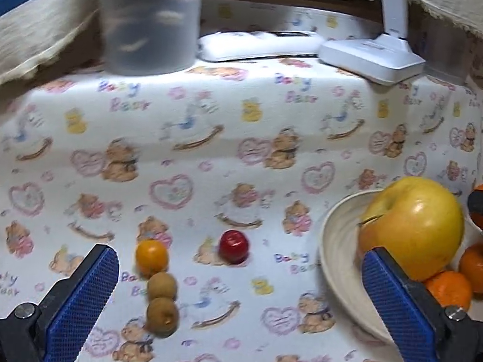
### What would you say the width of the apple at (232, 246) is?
approx. 0.025 metres

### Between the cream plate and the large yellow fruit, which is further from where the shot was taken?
the cream plate

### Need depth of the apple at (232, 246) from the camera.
approx. 0.240 metres

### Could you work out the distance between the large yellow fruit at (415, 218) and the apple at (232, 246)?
approx. 0.145 metres

